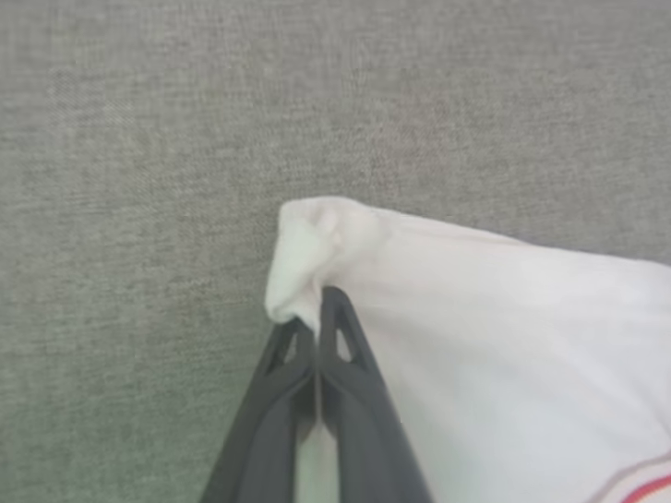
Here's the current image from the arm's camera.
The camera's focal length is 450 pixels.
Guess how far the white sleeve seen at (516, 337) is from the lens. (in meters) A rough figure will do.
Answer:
~0.12 meters
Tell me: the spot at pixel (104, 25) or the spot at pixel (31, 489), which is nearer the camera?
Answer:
the spot at pixel (31, 489)
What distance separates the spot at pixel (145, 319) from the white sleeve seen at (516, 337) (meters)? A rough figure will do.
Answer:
~0.10 meters
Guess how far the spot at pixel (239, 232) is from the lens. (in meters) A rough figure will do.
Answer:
~0.12 meters
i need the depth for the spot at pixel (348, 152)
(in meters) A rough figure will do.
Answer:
~0.13 meters
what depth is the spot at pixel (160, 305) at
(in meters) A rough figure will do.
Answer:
~0.12 meters
